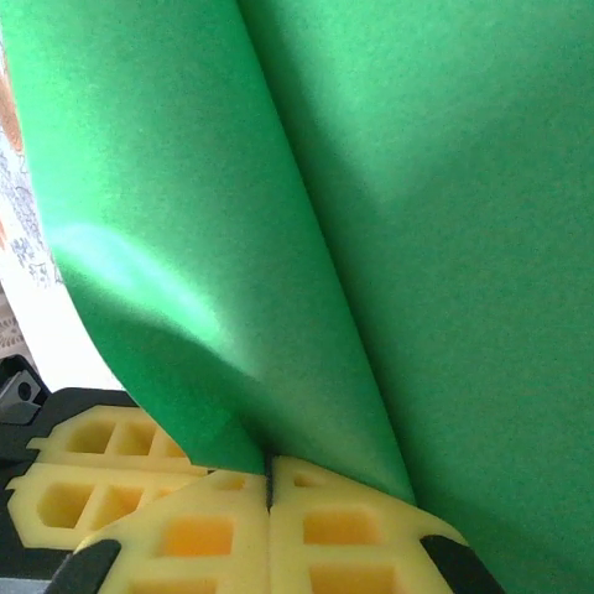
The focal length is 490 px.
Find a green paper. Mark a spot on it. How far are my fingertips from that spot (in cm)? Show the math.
Where the fingertips would meet: pixel (269, 480), depth: about 9.3 cm
Green paper: pixel (181, 225), depth: about 6.4 cm
Forward = object depth - fingertip depth = 6.4 - 9.3 = -2.9 cm
Right of the fingertips: about -1.2 cm
Down from the fingertips: about -4.5 cm
Straight-line distance = sqrt(forward^2 + right^2 + down^2) = sqrt((-2.9)^2 + (-1.2)^2 + (-4.5)^2) = 5.5 cm
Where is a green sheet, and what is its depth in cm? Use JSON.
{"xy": [473, 136], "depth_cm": 5.0}
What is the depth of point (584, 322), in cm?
5.1
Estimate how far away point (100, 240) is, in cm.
6.6
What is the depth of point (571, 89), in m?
0.044
